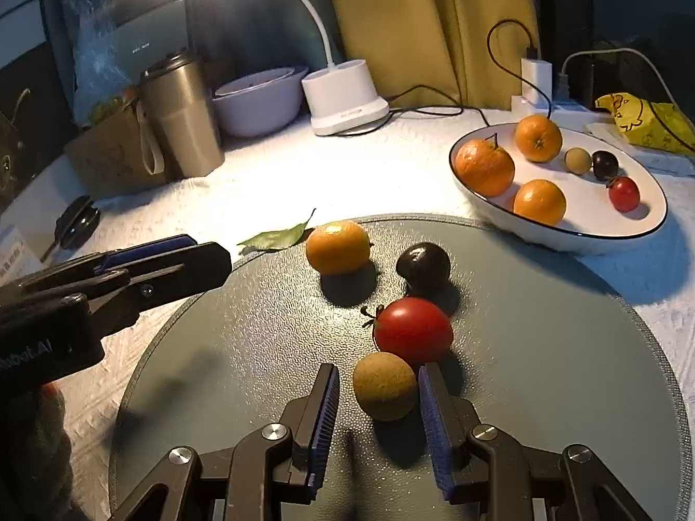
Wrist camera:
The span of the dark plum located at (423, 267) from edge to edge is 0.025 m.
From the lens, the small tan round fruit located at (385, 386) is about 0.113 m away.
Of the dark plum located at (423, 267) and the round grey mat located at (564, 375), nearest the camera position is the round grey mat.
In the depth comparison of the power strip located at (525, 106) and the white oval plate located at (647, 219), the closer one is the white oval plate.
